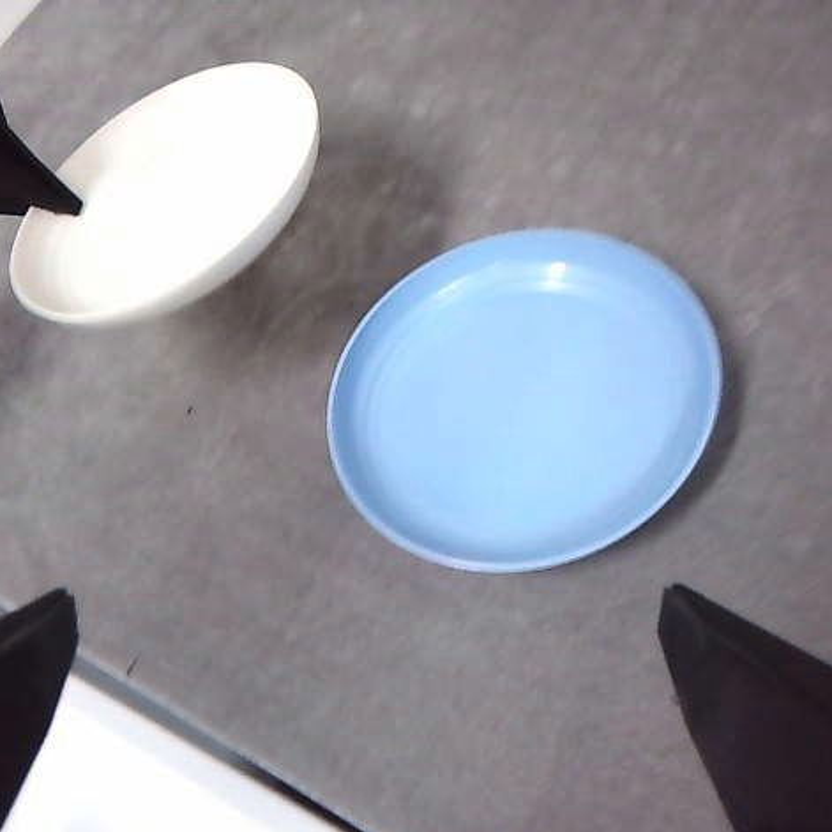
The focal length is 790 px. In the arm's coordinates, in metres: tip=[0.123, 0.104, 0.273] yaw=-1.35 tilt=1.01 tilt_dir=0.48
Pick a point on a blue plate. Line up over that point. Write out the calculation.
Blue plate: at (525, 398)
Spot straight below the gripper: (602, 825)
Offset right in the picture ≈ -0.006 m
Offset up in the picture ≈ 0.201 m
Picture right, in the arm's axes = (cos(yaw), sin(yaw)) = (cos(-1.35), sin(-1.35)) = (0.219, -0.976)
Picture up, in the arm's axes = (-sin(yaw), cos(yaw)) = (0.976, 0.219)
Move = offset right * picture right + offset up * picture up = -0.006 * (0.219, -0.976) + 0.201 * (0.976, 0.219) = (0.195, 0.050) m
Target = tip + move = (0.123, 0.104) + (0.195, 0.050) = (0.318, 0.154) m
Length of the move = sqrt(0.195^2 + 0.050^2) = 0.201 m
Lined up to begin with (within 0.02 m)? 0.201 >= 0.02, so no
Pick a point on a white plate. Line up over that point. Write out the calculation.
White plate: at (170, 189)
Spot straight below the gripper: (602, 825)
Offset right in the picture ≈ -0.186 m
Offset up in the picture ≈ 0.336 m
Picture right, in the arm's axes = (cos(yaw), sin(yaw)) = (cos(-1.35), sin(-1.35)) = (0.219, -0.976)
Picture up, in the arm's axes = (-sin(yaw), cos(yaw)) = (0.976, 0.219)
Move = offset right * picture right + offset up * picture up = -0.186 * (0.219, -0.976) + 0.336 * (0.976, 0.219) = (0.287, 0.255) m
Target = tip + move = (0.123, 0.104) + (0.287, 0.255) = (0.410, 0.359) m
Length of the move = sqrt(0.287^2 + 0.255^2) = 0.384 m
Lined up to begin with (within 0.02 m)? 0.384 >= 0.02, so no
